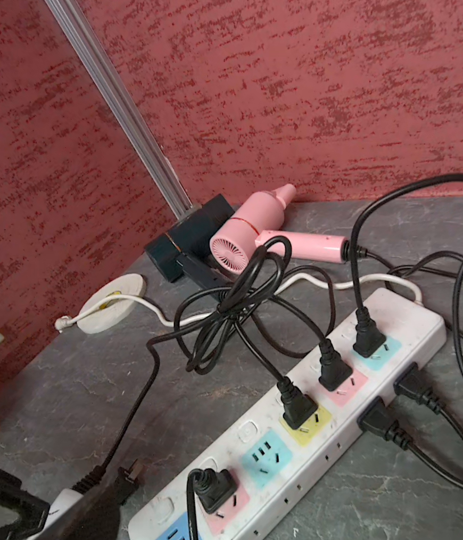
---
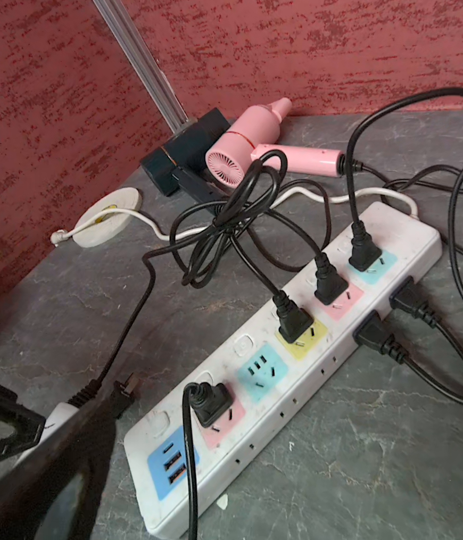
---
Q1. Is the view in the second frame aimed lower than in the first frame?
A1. yes

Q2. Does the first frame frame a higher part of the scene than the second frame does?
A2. yes

